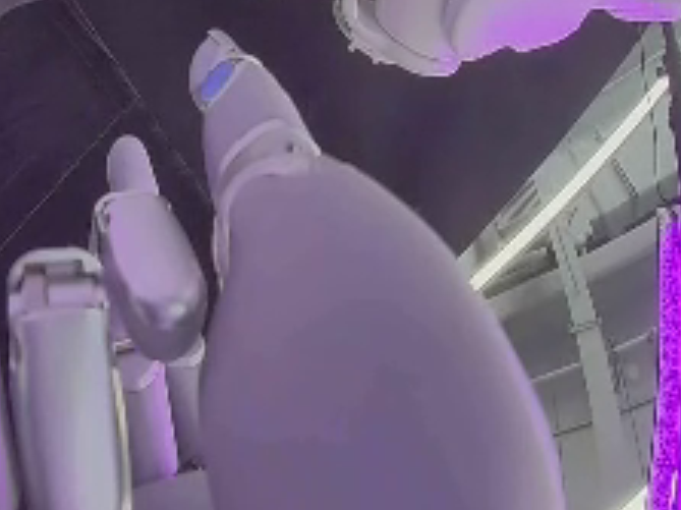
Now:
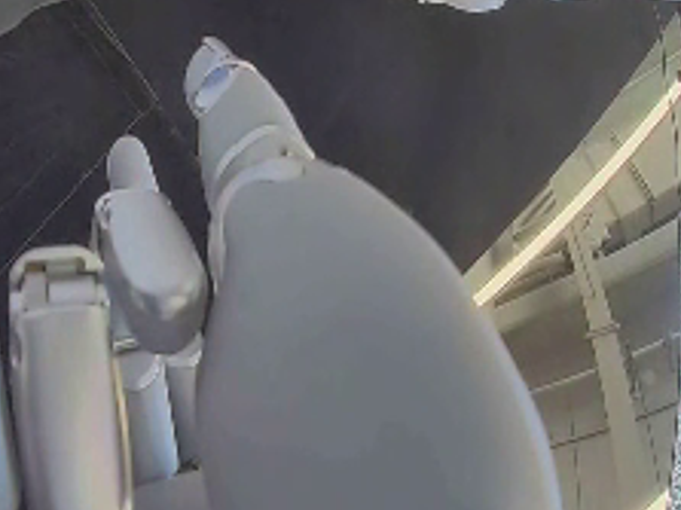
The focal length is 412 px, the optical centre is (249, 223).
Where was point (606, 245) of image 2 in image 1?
[589, 242]
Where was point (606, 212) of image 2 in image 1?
[589, 208]
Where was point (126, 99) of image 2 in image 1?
[108, 96]
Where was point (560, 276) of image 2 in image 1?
[543, 272]
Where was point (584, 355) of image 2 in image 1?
[568, 350]
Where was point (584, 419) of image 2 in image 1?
[568, 413]
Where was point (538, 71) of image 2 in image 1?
[520, 68]
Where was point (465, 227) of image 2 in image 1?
[450, 222]
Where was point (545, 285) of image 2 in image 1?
[528, 281]
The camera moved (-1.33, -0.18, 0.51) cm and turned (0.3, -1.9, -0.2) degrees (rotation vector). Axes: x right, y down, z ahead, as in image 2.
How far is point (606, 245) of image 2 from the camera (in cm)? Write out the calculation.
Same point in image 1: (589, 242)
Lens distortion: too large to triangulate
Depth ≈ 247.5 cm
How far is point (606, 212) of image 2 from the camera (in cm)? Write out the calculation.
Same point in image 1: (589, 208)
Lens distortion: too large to triangulate
Depth ≈ 248.1 cm
